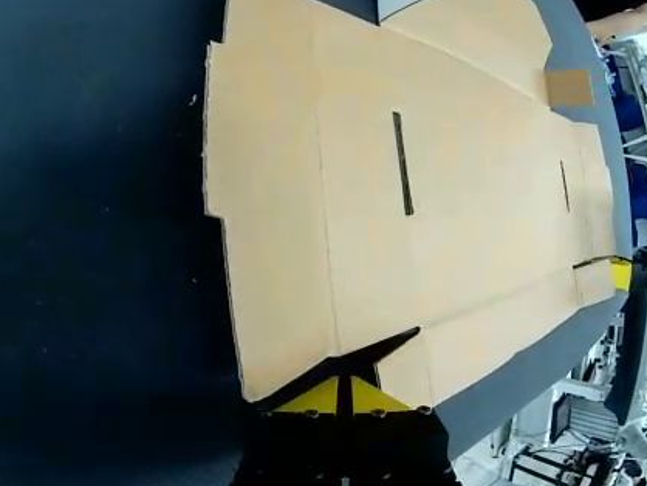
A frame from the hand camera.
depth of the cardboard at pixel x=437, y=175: 14 centimetres.
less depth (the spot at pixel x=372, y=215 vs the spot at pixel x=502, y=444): The spot at pixel x=372, y=215.
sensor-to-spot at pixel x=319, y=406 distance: 8 centimetres.
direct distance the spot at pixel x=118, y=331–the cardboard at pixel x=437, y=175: 14 centimetres.
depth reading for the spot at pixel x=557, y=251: 20 centimetres.
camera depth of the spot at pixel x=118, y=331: 8 centimetres.
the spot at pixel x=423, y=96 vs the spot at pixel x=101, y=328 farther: The spot at pixel x=423, y=96.
